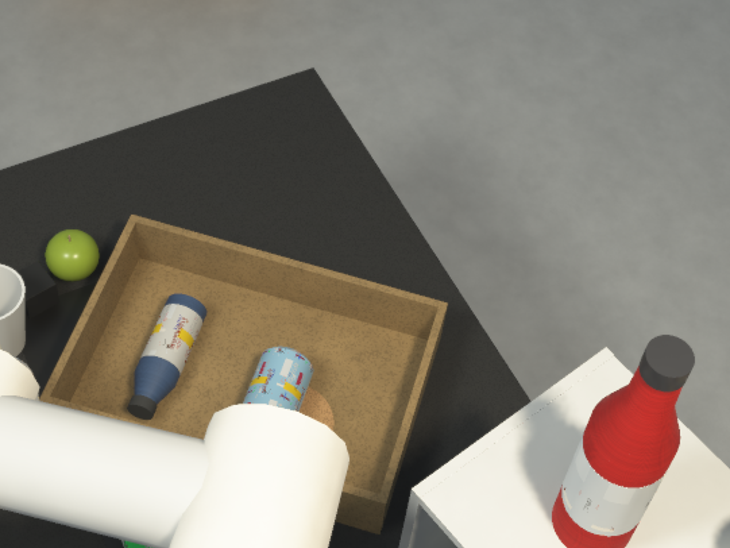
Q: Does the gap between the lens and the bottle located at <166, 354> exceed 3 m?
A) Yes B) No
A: B
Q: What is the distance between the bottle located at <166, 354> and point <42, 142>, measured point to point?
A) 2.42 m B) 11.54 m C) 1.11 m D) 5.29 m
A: C
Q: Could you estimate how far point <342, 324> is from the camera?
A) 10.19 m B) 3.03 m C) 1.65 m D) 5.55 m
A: C
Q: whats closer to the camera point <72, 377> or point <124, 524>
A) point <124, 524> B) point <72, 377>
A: A
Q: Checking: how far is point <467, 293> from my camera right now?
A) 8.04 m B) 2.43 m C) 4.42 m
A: B
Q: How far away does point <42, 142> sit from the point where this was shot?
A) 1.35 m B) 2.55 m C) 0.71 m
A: B
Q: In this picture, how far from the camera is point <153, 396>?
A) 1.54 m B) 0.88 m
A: A
